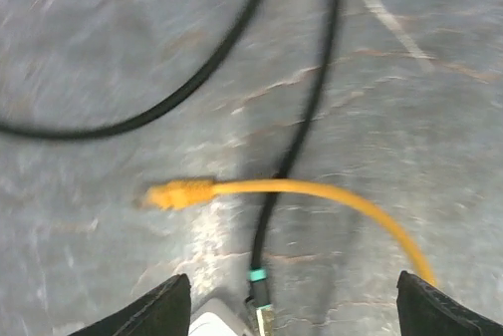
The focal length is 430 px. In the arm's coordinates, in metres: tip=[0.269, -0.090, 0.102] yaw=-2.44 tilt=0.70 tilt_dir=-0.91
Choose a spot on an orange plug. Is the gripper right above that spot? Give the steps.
Orange plug: at (171, 195)
Where the gripper would land: (291, 236)
Gap right in the image ≈ -0.064 m
Gap up in the image ≈ 0.024 m
Image right, in the arm's axes = (cos(yaw), sin(yaw)) = (cos(-2.44), sin(-2.44)) = (-0.764, -0.645)
Image up, in the arm's axes = (-sin(yaw), cos(yaw)) = (0.645, -0.764)
Move = gap right · image right + gap up · image up = -0.064 · (-0.764, -0.645) + 0.024 · (0.645, -0.764) = (0.064, 0.023) m
Target = tip + move = (0.269, -0.090) + (0.064, 0.023) = (0.333, -0.067) m
Distance to move = √(0.064² + 0.023²) = 0.068 m
Lined up (within 0.02 m)? 0.068 ≥ 0.02, so no
